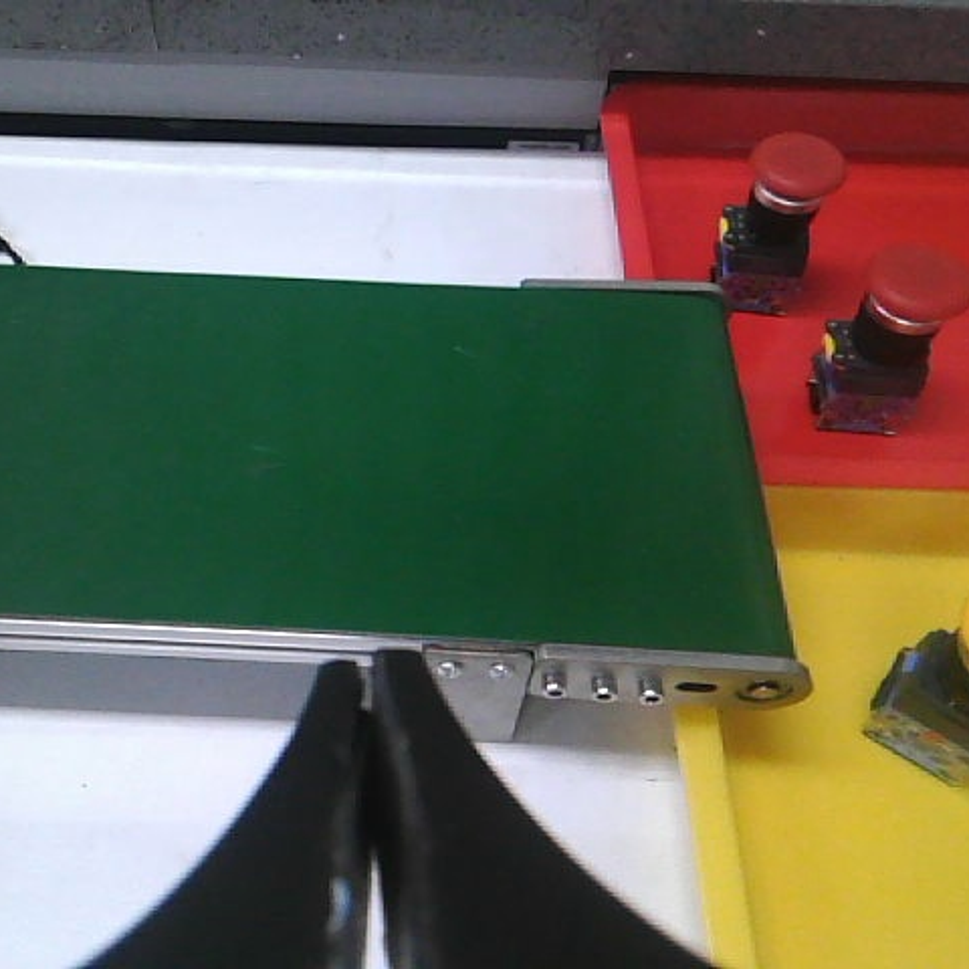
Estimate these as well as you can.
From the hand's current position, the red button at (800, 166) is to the right.
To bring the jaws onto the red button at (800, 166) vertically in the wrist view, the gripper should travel 0.04 m up.
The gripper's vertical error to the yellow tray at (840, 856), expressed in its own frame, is 0.16 m down.
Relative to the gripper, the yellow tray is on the right.
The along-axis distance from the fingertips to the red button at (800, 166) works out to 0.33 m.
